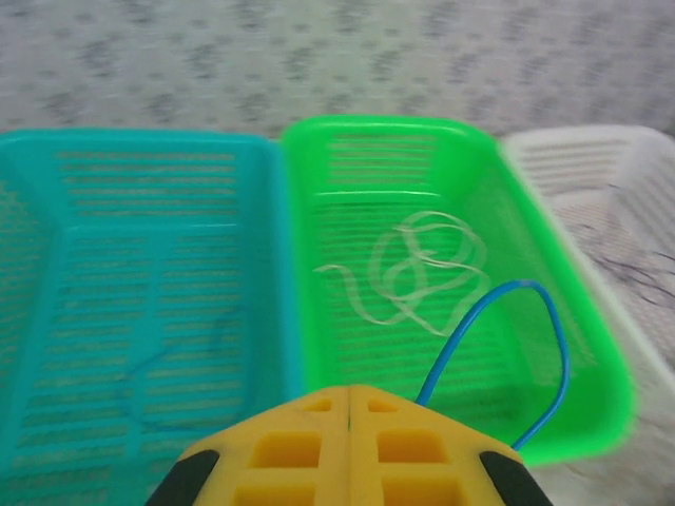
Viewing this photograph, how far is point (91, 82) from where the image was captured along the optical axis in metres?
0.489

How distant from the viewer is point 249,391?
369 millimetres

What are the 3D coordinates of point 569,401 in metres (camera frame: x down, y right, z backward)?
(0.130, 0.199, -0.360)

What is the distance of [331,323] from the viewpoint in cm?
41.7

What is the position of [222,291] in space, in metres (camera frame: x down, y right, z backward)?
(0.039, -0.124, -0.425)

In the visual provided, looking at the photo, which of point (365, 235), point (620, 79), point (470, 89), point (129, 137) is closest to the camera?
point (129, 137)

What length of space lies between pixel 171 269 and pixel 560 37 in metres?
0.599

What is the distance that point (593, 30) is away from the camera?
57.5 cm

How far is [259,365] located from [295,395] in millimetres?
111

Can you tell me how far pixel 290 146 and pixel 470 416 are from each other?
32.2cm

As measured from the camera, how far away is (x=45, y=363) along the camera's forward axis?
1.175 feet

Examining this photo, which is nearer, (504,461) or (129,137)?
(504,461)

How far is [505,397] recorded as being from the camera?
0.399 m

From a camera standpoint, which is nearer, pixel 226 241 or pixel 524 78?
pixel 226 241

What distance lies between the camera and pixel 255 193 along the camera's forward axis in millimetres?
449

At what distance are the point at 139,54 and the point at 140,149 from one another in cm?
15.5

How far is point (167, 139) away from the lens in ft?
1.307

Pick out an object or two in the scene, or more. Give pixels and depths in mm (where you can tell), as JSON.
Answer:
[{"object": "blue cable", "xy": [563, 353]}, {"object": "green basket", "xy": [591, 358], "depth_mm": 349}]
